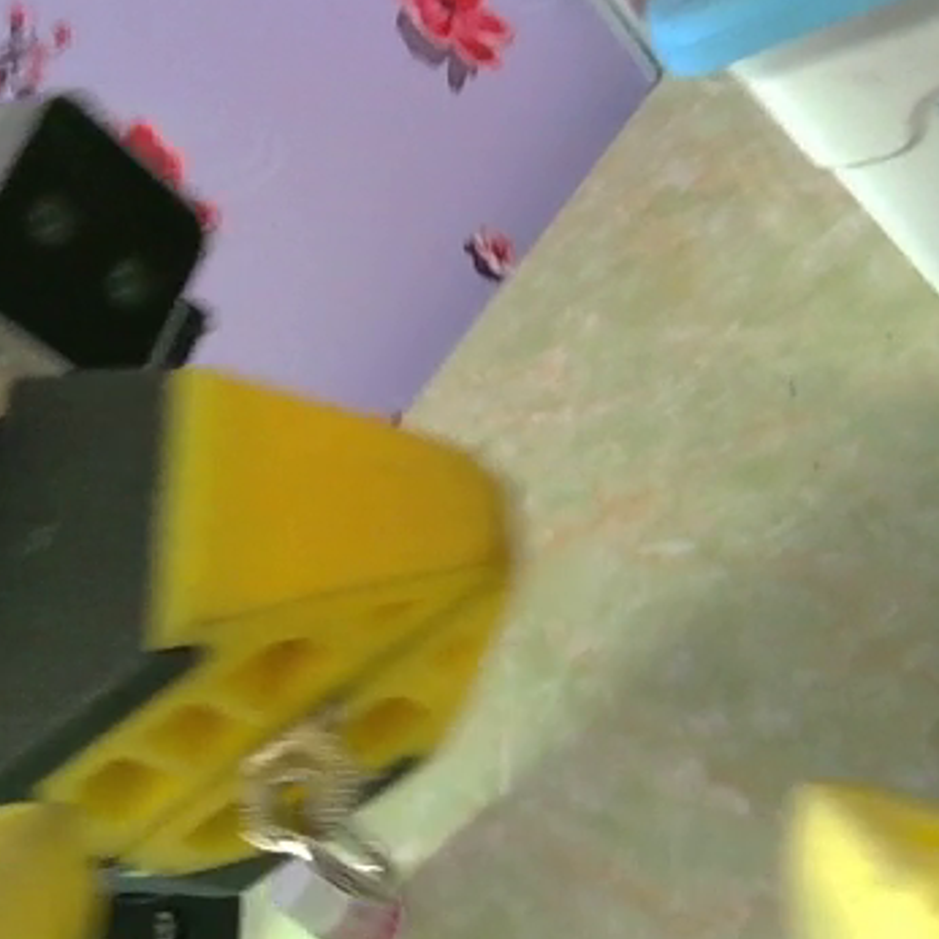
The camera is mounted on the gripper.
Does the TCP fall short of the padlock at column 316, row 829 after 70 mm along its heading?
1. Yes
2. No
2
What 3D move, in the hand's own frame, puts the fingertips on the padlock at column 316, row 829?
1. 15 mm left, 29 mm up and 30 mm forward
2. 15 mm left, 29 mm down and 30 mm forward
2
